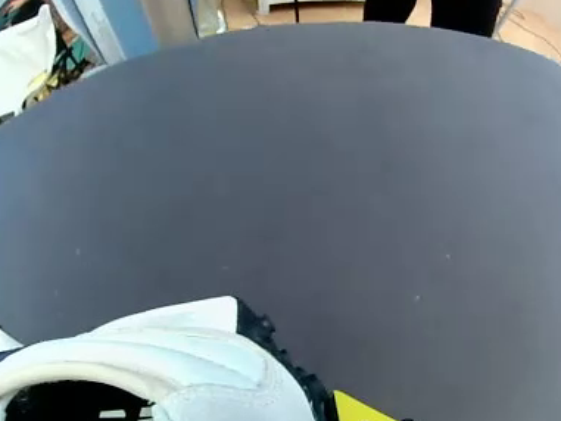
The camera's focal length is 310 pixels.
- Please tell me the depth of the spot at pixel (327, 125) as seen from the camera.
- 266 mm, roughly.
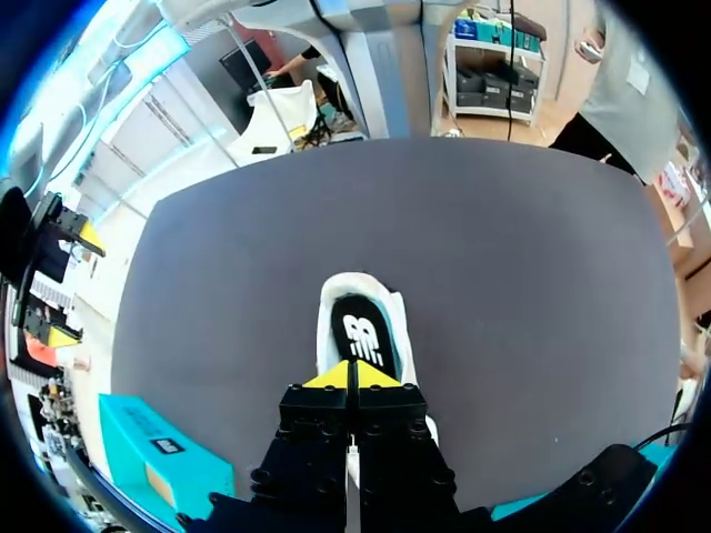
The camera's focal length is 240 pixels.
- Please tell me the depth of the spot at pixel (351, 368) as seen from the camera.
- 98 mm, roughly.
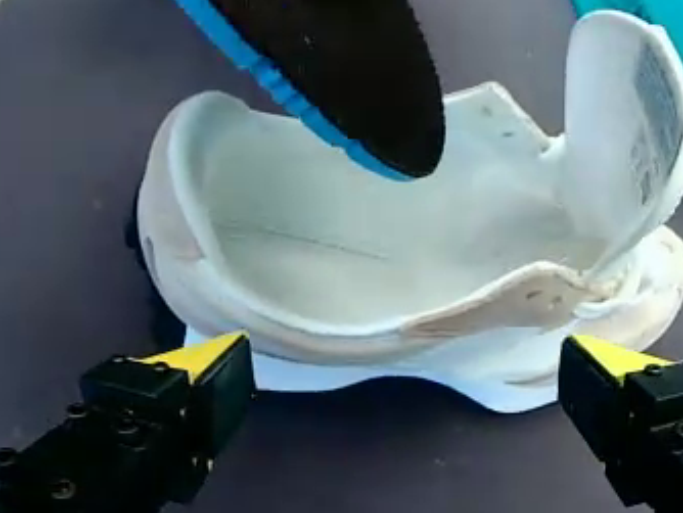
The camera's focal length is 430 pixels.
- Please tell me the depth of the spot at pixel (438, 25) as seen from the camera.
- 349 mm, roughly.
